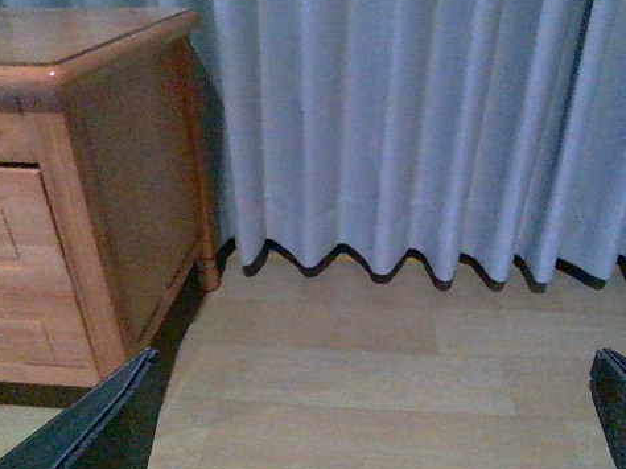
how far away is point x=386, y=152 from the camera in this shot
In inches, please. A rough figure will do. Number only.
36
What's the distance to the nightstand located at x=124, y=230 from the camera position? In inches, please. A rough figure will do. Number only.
25
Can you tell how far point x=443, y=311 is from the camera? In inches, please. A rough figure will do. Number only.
39
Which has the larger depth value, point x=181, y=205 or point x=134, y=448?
point x=181, y=205
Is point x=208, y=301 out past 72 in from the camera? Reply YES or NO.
NO
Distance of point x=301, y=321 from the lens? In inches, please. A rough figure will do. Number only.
38
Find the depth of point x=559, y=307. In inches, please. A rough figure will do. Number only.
39
